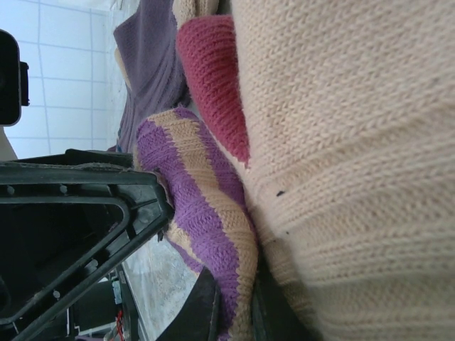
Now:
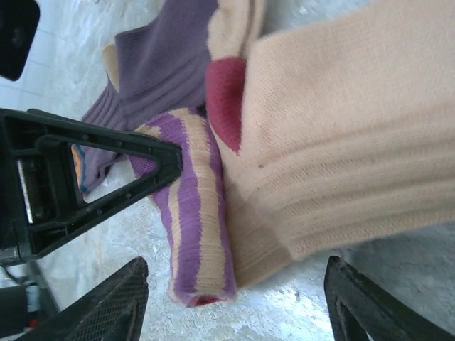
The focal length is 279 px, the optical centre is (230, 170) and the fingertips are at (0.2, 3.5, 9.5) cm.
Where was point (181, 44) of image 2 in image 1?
[164, 19]
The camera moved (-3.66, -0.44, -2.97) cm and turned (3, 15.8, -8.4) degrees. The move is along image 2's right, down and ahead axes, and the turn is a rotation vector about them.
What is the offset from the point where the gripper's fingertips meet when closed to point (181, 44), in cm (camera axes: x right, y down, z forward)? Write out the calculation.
Same point in image 1: (164, 19)
Lens distortion: small
Without the rotation = (164, 19) rotated by (-3, -15.8, 8.4) degrees = (103, 9)
Disparity in x = 103 - 181 = -78 px
Pixels from centre = 103 - 230 = -127 px
Depth = (focal length * move right - pixels from centre * move ahead) / disparity = (279 * (-3.66) - (-127) * (-2.97)) / (-78) = (-1021.14 - 377.19) / (-78) = -1398.33 / (-78) = 17.9 cm
Right of the camera = (x - centre x) * depth / focal length = (181 - 230) * 17.9 / 279 = -3.1 cm
Down from the camera = (y - centre y) * depth / focal length = (44 - 170) * 17.9 / 279 = -8.1 cm
Offset = (right, down, depth) - fingertips = (-3.1, -8.1, 17.9) - (0.2, 3.5, 9.5) = (-3.3, -11.6, 8.4) cm
Would the fingertips close on that exact spot? no
